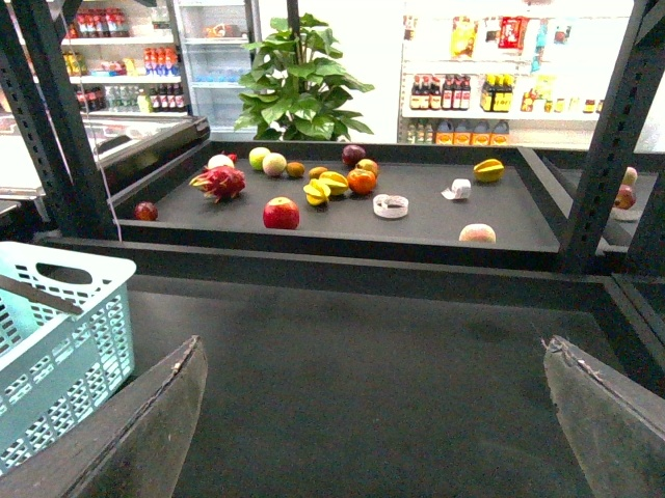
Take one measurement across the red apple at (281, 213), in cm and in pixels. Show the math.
True span ≈ 8.9 cm
Edge pixels: (263, 213), (298, 213)
Span in pixels = 298 − 263 = 35 px
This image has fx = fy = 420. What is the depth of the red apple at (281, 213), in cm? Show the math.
Depth = focal length × true span / span in pixels = 420 × 8.9 / 35 = 106.8 cm
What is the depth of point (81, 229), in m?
0.931
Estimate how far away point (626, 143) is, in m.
0.642
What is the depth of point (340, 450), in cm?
54.8
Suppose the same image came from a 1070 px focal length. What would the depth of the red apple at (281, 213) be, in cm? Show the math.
Depth = focal length × true span / span in pixels = 1070 × 8.9 / 35 = 272.1 cm
